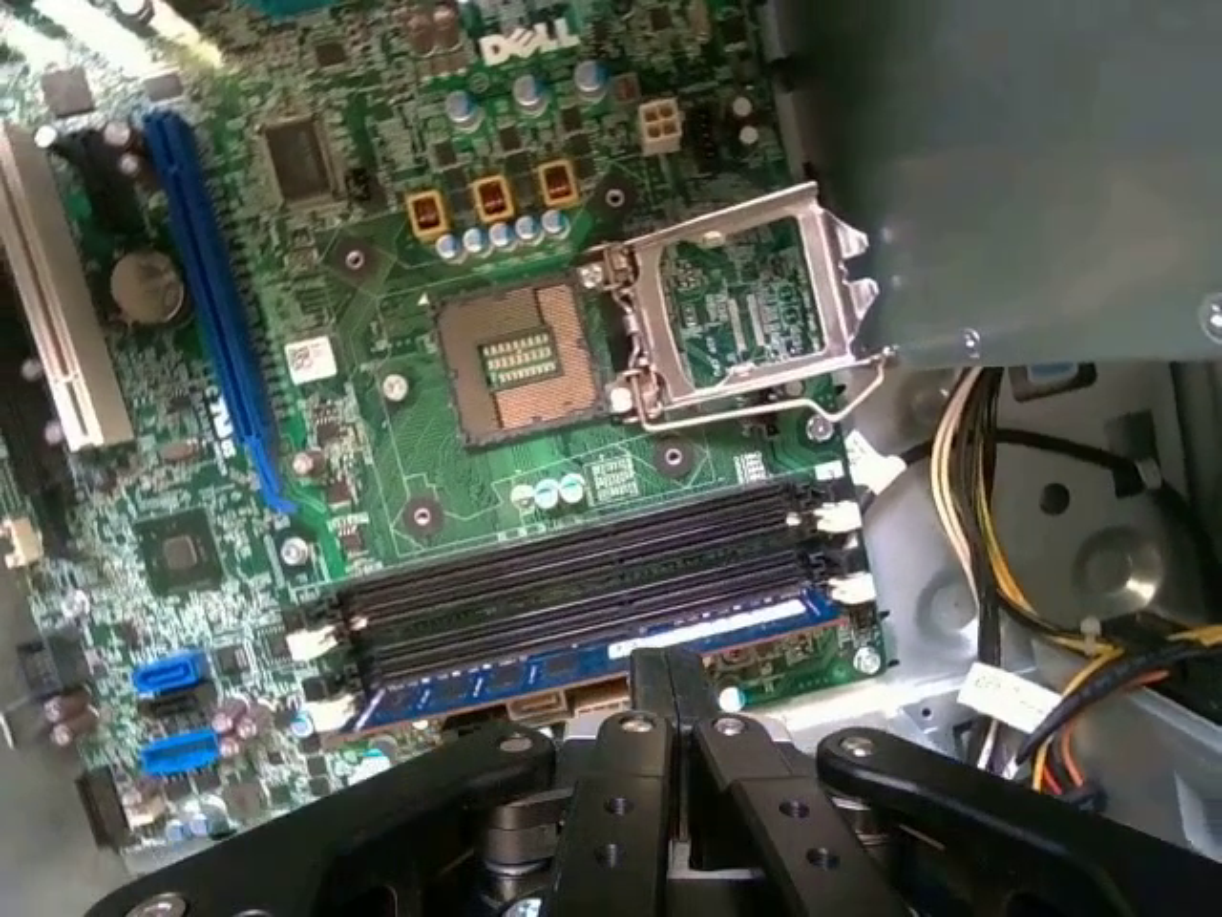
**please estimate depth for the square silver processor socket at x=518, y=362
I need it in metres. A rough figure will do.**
0.22 metres

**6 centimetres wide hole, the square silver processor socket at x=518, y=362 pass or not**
yes

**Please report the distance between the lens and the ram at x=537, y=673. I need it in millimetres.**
206 millimetres

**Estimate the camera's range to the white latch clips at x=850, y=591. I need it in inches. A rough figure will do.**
8 inches

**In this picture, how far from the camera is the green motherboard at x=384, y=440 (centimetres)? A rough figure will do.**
22 centimetres

